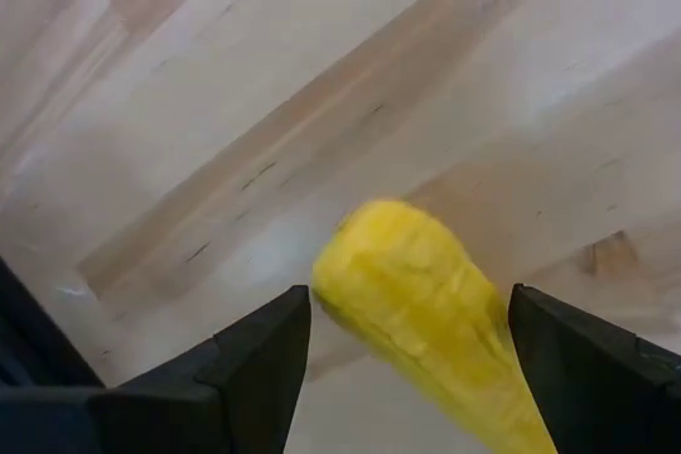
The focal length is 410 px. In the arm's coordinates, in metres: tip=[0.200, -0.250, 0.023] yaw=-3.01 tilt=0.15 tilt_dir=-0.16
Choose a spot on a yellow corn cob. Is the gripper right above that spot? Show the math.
Yellow corn cob: pixel (416, 314)
Where the gripper would land: (414, 285)
Error right in the picture ≈ 0.001 m
Error up in the picture ≈ -0.009 m
Picture right, in the arm's axes = (cos(yaw), sin(yaw)) = (cos(-3.01), sin(-3.01)) = (-0.991, -0.131)
Picture up, in the arm's axes = (-sin(yaw), cos(yaw)) = (0.131, -0.991)
Move = error right × picture right + error up × picture up = 0.001 × (-0.991, -0.131) + (-0.009) × (0.131, -0.991) = (-0.002, 0.009) m
Target = tip + move = (0.200, -0.250) + (-0.002, 0.009) = (0.198, -0.241) m
Distance to move = √((-0.002)² + 0.009²) = 0.009 m
Lined up (within 0.02 m)? 0.009 < 0.02, so yes
